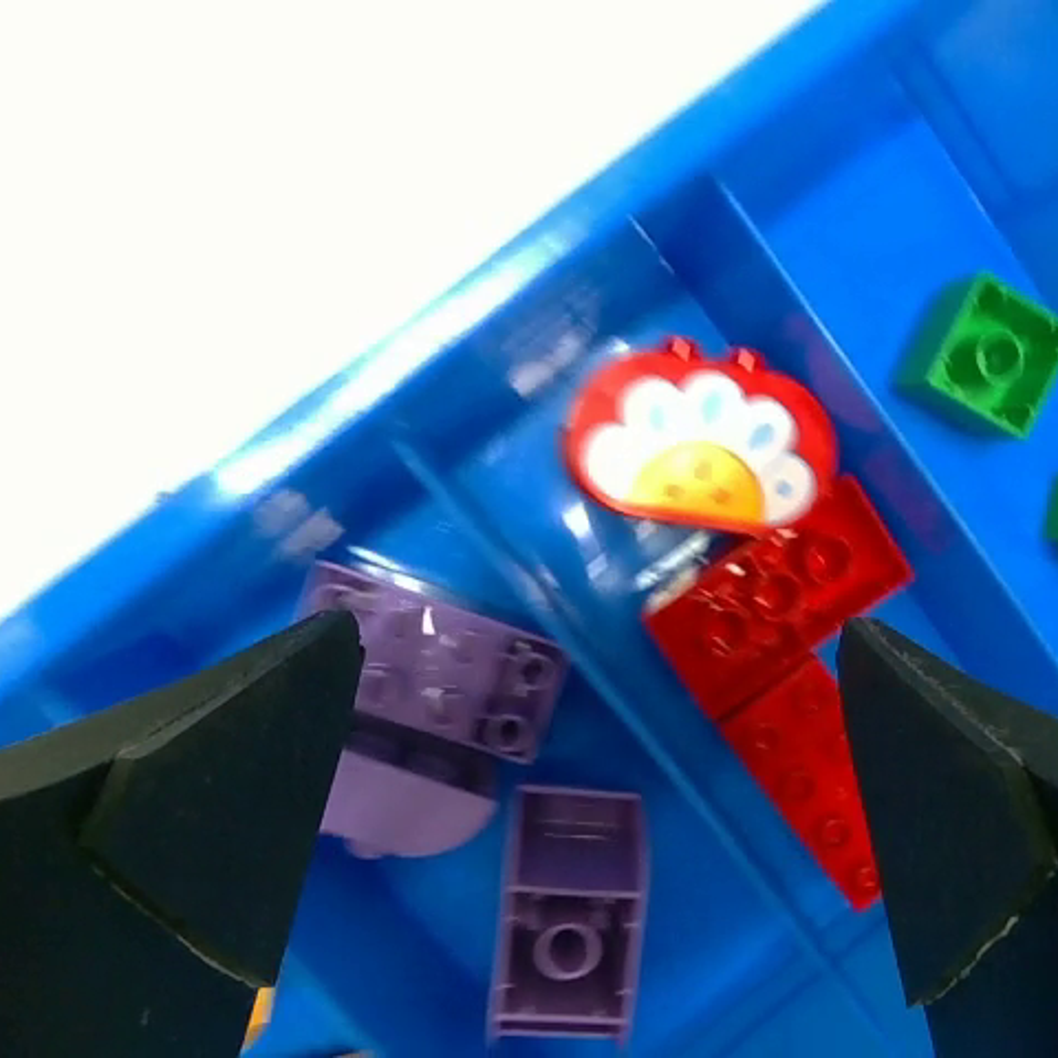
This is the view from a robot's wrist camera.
What's the depth to the purple rectangular brick seen at [580, 860]? -> 197mm
Can the hand, opened 70mm, get around the green brick seen at [986, 358]? -> yes
